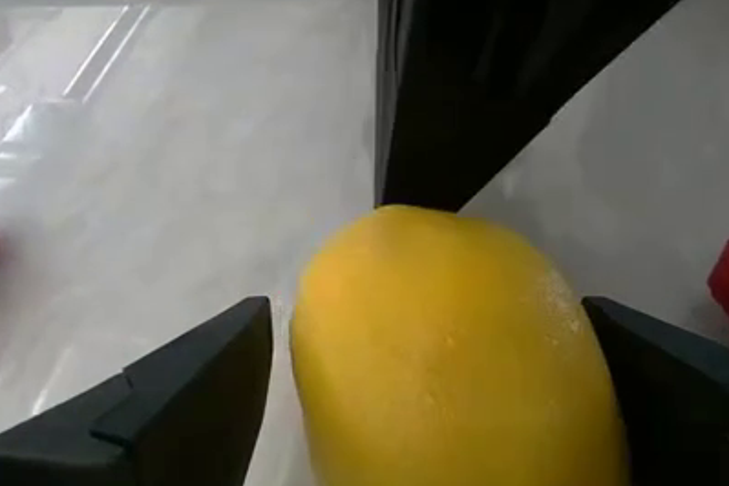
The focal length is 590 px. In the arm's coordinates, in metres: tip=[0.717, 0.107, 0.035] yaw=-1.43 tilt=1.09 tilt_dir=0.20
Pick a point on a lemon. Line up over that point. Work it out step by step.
Lemon: pixel (455, 380)
Where the gripper would land: (428, 334)
Error right in the image ≈ 0.003 m
Error up in the image ≈ -0.020 m
Image right, in the arm's axes = (cos(yaw), sin(yaw)) = (cos(-1.43), sin(-1.43)) = (0.140, -0.990)
Image up, in the arm's axes = (-sin(yaw), cos(yaw)) = (0.990, 0.140)
Move = error right × image right + error up × image up = 0.003 × (0.140, -0.990) + (-0.020) × (0.990, 0.140) = (-0.019, -0.006) m
Goal = tip + move = (0.717, 0.107) + (-0.019, -0.006) = (0.698, 0.101) m
Length of the move = √((-0.019)² + (-0.006)²) = 0.01992 m
Lined up before moving (within 0.02 m)? 0.01992 < 0.02, so yes
